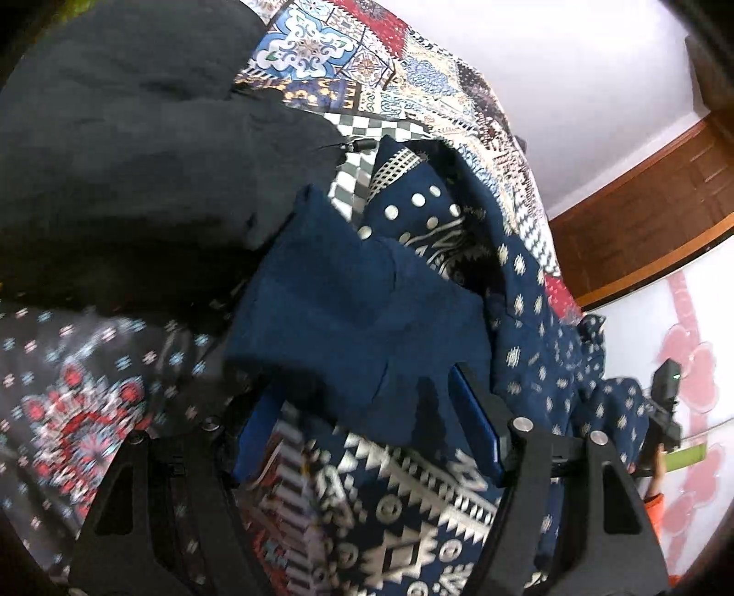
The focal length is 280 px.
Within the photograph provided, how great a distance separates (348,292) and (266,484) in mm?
89

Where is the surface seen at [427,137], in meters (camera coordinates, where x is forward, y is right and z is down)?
(0.248, 0.061, -0.160)

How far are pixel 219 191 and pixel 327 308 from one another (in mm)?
55

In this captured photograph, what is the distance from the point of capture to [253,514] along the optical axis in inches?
3.52

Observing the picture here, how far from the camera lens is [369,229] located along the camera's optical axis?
0.145m

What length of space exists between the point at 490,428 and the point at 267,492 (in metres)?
0.093

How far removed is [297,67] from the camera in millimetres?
282

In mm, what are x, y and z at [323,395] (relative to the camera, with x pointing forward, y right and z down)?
(97, -16, 36)

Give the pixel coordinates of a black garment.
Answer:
[114, 160]

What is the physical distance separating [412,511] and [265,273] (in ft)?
0.379

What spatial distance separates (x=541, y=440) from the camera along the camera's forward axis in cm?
6.1

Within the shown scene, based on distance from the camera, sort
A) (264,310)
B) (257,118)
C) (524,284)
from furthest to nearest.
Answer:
(524,284) > (257,118) > (264,310)

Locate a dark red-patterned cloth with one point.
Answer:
[69,390]

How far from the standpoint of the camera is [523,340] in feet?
0.539

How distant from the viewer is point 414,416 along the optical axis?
118 mm

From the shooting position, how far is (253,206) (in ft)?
0.230

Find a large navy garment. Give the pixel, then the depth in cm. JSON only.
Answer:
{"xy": [527, 321], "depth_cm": 17.0}

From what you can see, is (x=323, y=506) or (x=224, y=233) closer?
(x=224, y=233)

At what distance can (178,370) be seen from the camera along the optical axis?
118 mm

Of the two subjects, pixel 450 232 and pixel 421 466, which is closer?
pixel 421 466
